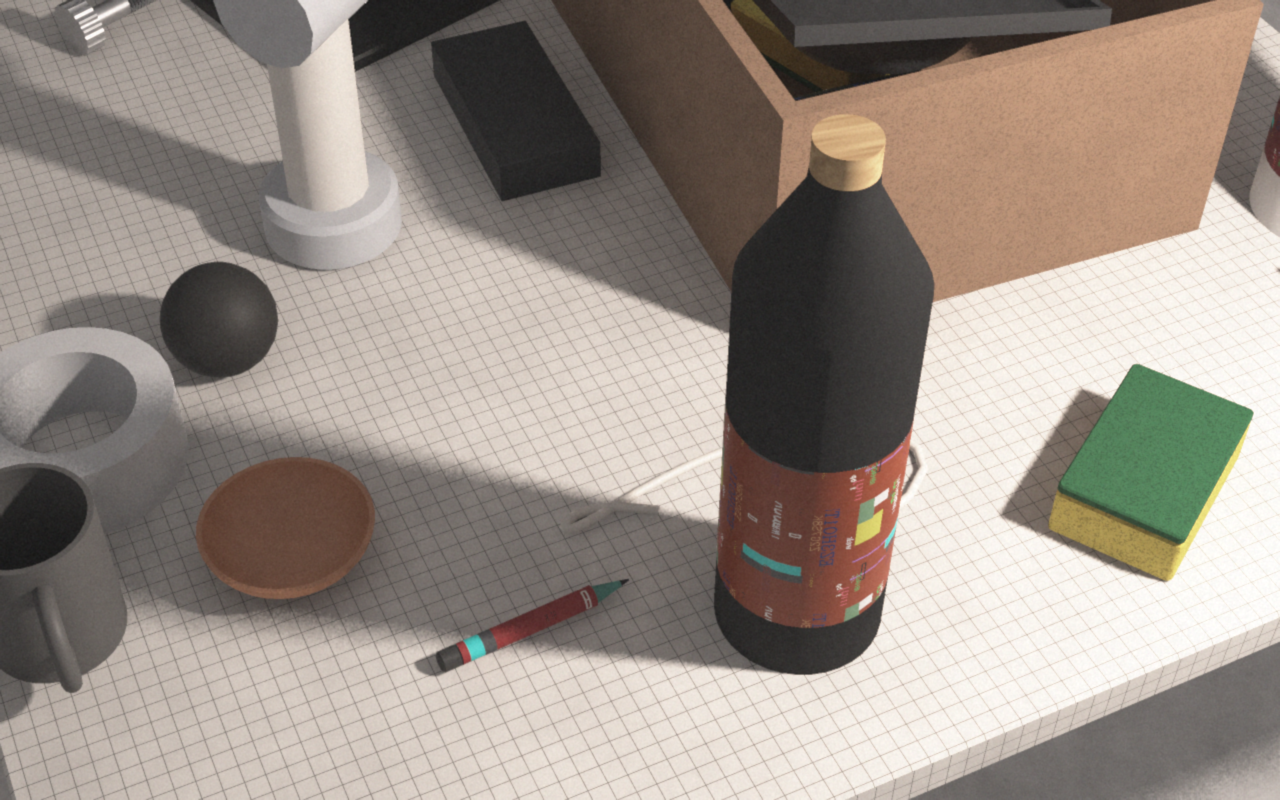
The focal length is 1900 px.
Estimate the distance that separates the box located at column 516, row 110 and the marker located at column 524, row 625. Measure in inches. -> Around 15.9 in, point to point.
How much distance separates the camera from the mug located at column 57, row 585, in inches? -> About 35.9 in from the camera.
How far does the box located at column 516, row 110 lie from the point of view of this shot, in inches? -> Close to 48.7 in.
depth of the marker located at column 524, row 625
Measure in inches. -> Roughly 38.3 in.
